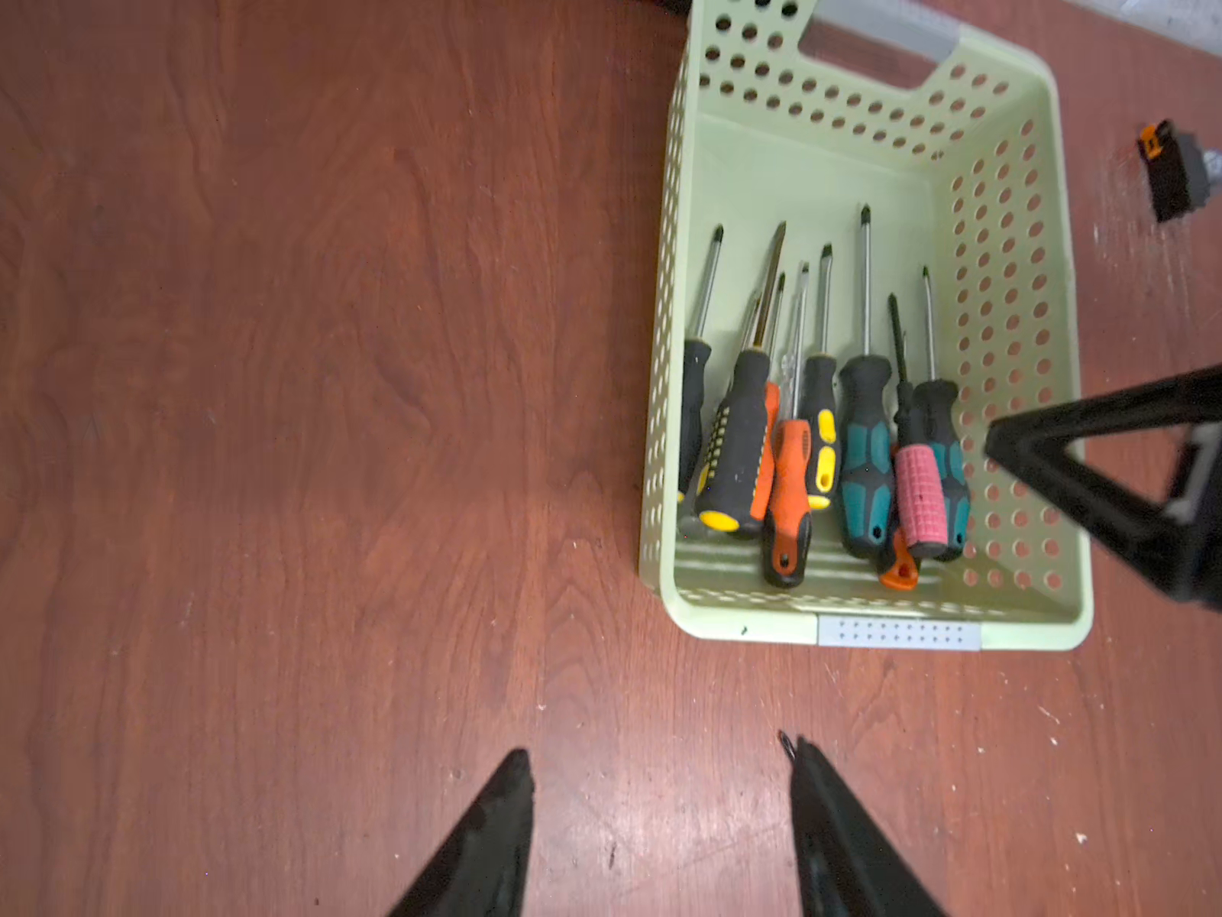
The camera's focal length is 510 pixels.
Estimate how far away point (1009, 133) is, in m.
0.307
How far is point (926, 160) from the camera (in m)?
0.354
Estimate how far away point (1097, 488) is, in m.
0.174
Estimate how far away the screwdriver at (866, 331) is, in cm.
31.6
